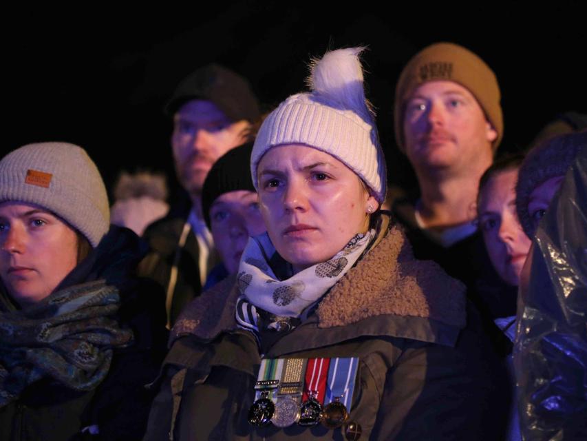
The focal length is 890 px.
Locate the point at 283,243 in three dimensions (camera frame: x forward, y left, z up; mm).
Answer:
(2681, 29, -69)

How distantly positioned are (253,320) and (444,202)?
174cm

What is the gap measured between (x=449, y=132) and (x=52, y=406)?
7.00 ft

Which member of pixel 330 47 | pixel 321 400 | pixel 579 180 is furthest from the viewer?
pixel 330 47

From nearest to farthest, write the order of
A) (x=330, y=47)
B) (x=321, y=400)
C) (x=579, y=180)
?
1. (x=579, y=180)
2. (x=321, y=400)
3. (x=330, y=47)

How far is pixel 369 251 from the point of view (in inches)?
105

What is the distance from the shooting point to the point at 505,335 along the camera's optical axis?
2531 millimetres

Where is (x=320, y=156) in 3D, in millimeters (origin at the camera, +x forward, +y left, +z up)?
(2704, -81, 193)

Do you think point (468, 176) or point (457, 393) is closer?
point (457, 393)

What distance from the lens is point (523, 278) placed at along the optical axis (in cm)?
214

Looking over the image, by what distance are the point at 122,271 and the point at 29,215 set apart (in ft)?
1.33

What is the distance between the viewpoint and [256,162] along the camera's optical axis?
9.45ft

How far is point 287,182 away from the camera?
8.87ft

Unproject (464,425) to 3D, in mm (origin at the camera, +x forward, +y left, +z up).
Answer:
(2278, -437, -524)

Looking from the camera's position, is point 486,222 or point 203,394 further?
point 486,222

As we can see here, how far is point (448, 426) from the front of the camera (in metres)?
2.27

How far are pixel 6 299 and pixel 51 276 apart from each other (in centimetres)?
21

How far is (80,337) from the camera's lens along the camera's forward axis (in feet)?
10.5

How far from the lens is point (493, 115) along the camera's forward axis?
432 centimetres

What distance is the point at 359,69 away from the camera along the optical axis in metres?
2.89

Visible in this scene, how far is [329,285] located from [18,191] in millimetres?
1340

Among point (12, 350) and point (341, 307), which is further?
point (12, 350)

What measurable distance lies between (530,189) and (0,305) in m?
1.96
